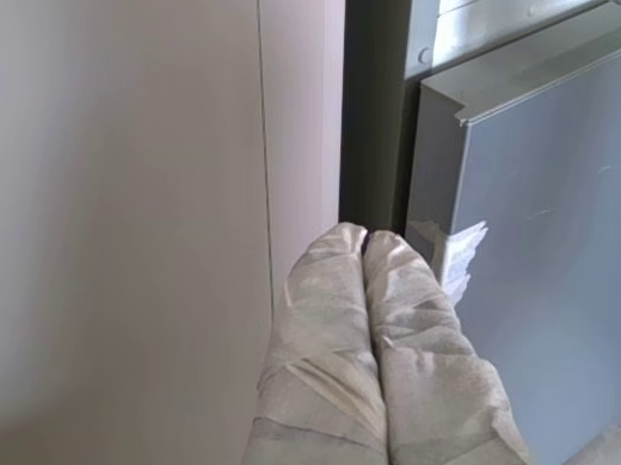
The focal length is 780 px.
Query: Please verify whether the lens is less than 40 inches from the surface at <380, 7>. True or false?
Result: true
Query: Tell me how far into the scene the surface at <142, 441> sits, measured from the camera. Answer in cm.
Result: 62.1 centimetres or so.
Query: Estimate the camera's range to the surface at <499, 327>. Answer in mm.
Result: The surface at <499, 327> sits about 714 millimetres away.
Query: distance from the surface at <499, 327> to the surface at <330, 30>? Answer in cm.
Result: 33.6 centimetres
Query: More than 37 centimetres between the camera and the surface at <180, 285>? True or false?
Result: true
